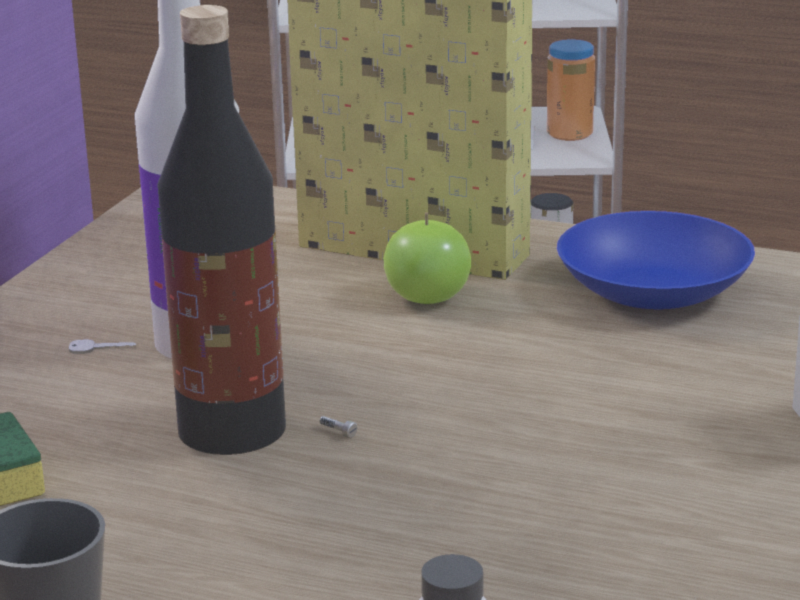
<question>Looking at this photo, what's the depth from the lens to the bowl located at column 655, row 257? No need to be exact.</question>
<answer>approx. 1.5 m</answer>
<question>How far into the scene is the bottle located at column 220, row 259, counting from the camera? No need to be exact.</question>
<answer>approx. 1.2 m</answer>
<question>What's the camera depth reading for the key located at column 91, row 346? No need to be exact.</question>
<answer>approx. 1.4 m</answer>
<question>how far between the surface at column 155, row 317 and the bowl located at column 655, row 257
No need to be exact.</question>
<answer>approx. 0.4 m</answer>
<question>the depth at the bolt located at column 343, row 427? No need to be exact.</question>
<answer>approx. 1.3 m</answer>
